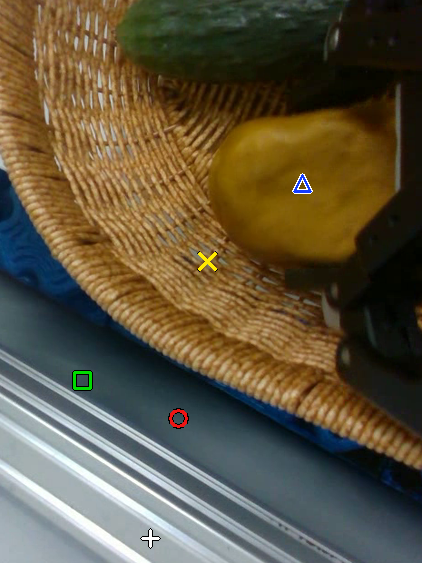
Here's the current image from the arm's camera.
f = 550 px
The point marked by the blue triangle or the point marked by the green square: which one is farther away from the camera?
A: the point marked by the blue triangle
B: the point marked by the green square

B

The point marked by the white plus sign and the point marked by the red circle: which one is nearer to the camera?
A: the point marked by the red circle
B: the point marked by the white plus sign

B

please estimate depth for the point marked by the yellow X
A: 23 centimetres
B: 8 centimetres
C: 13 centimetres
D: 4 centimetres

A

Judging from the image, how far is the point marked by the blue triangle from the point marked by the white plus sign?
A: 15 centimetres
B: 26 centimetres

B

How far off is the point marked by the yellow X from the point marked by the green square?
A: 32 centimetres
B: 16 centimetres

A

